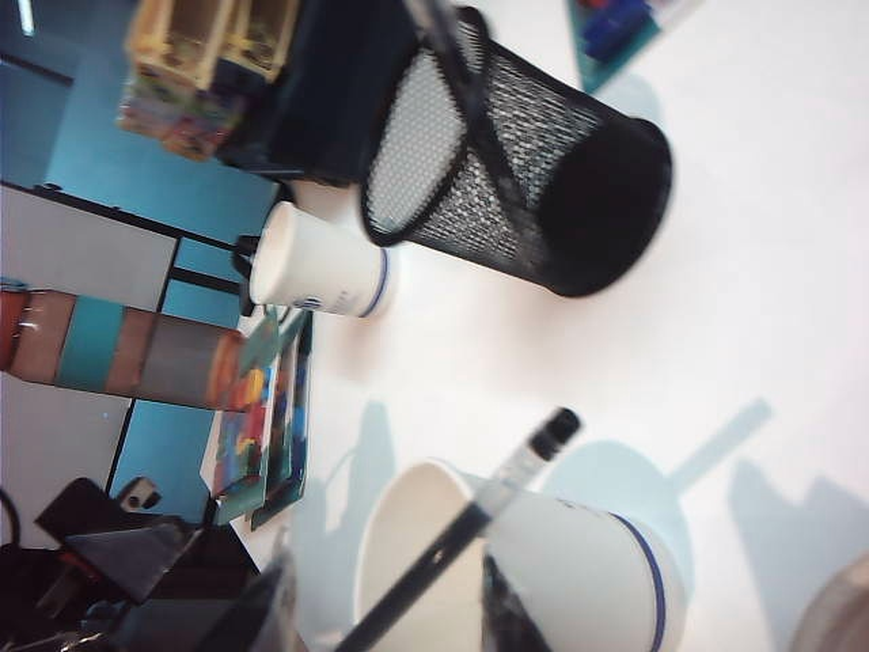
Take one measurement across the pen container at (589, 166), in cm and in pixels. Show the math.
Real size: about 12.3 cm
Edges: (383, 115), (668, 193)
Apparent size = sqrt((668 - 383)^2 + (193 - 115)^2) = 295 px
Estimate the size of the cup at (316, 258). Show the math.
Real size: about 9.9 cm
Edges: (256, 250), (392, 269)
Apparent size = sqrt((392 - 256)^2 + (269 - 250)^2) = 137 px
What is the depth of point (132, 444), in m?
2.666
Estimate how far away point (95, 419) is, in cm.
223.2
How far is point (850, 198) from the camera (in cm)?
18.5
